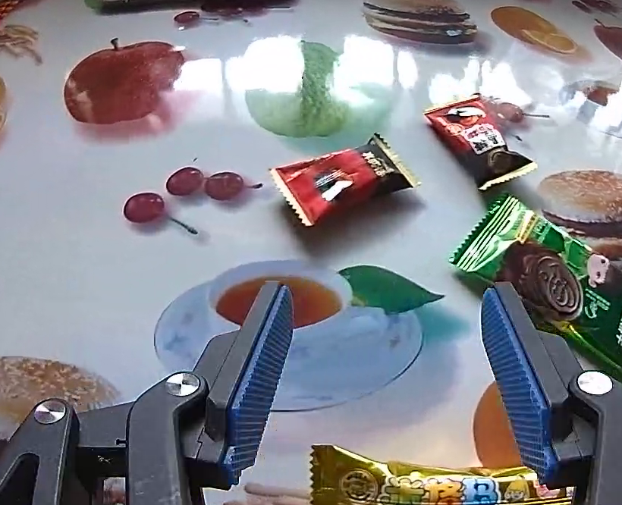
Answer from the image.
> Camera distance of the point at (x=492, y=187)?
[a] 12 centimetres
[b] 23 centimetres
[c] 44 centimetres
[b] 23 centimetres
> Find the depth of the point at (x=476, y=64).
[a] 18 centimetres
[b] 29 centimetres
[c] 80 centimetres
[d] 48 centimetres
[b] 29 centimetres
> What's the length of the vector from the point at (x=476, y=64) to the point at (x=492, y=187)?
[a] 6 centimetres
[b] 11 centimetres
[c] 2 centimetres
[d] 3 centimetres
[b] 11 centimetres
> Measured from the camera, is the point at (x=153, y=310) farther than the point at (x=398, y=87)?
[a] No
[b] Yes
[a] No
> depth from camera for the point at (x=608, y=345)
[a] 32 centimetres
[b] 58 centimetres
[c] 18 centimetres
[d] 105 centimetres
[c] 18 centimetres
